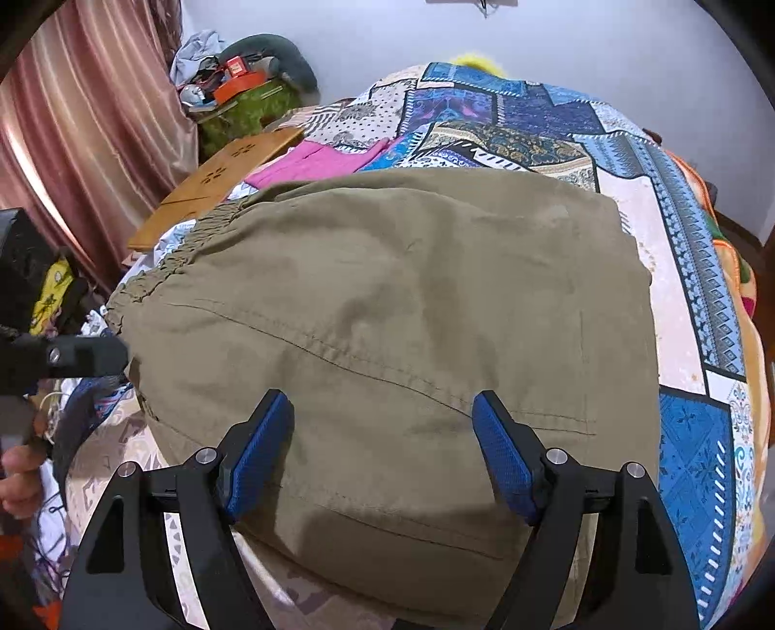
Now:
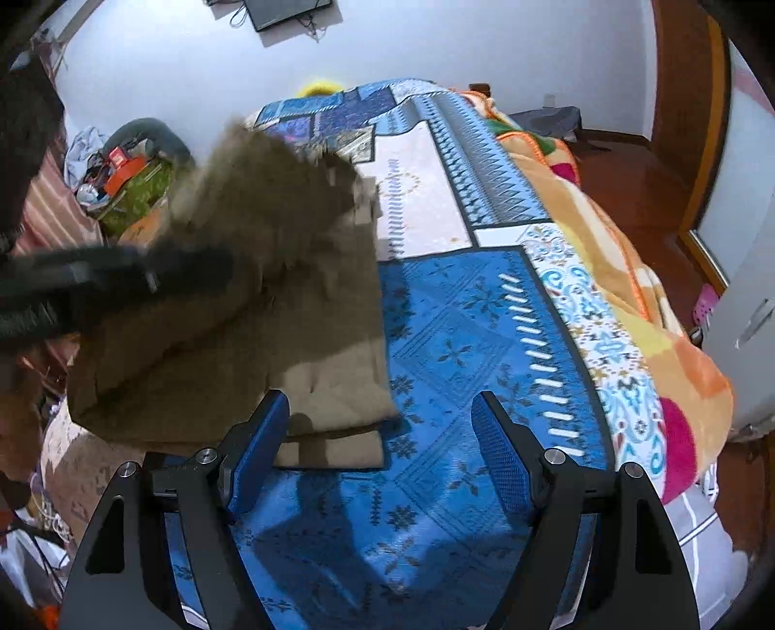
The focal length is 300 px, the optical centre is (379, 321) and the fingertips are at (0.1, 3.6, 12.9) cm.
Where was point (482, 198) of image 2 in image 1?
[708, 324]
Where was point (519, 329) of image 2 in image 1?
[715, 508]
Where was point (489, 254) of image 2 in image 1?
[714, 411]
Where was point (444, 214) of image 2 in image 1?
[684, 332]
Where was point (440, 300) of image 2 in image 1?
[683, 460]
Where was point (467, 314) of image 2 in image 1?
[694, 483]
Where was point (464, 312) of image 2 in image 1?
[693, 481]
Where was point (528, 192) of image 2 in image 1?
[737, 335]
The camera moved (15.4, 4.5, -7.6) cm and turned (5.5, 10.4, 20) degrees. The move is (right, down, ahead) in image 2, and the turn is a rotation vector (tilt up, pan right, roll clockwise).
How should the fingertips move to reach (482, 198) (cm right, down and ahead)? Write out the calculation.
Same point in image 1: (708, 324)
Lens distortion: too large to triangulate
Depth by eye ~ 27.7 cm
Right of the camera ~ 10.6 cm
Down from the camera ~ -12.6 cm
From the fingertips = (right, down, depth) - fingertips = (10.6, -12.6, 27.7) - (0.1, 3.6, 12.9) = (10.5, -16.2, 14.8) cm
Between the fingers? no
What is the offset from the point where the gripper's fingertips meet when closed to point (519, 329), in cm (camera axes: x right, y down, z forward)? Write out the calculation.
Same point in image 1: (715, 508)
Lens distortion: too large to triangulate
Depth by eye ~ 17.0 cm
Right of the camera ~ 8.6 cm
Down from the camera ~ 0.5 cm
From the fingertips = (right, down, depth) - fingertips = (8.6, 0.5, 17.0) - (0.1, 3.6, 12.9) = (8.5, -3.1, 4.1) cm
Between the fingers? no
